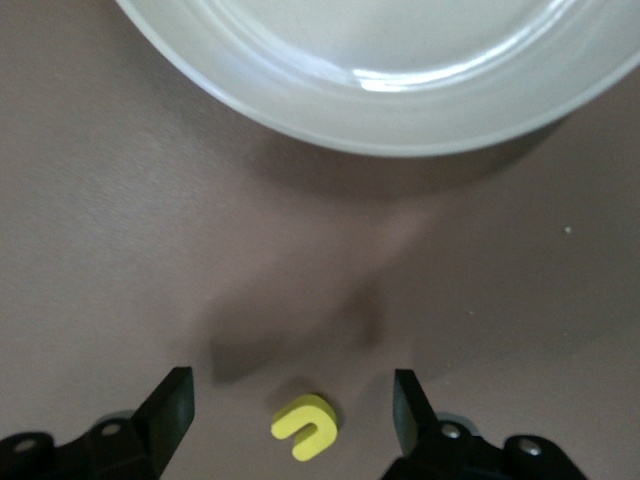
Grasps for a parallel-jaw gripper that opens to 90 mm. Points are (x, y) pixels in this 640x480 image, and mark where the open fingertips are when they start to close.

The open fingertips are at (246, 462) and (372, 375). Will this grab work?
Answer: Yes

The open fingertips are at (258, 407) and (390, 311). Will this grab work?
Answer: No

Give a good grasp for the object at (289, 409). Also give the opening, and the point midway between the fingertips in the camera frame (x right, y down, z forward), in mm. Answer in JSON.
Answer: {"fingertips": [[266, 447], [351, 392]], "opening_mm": 46, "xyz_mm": [-6, 78, 167]}

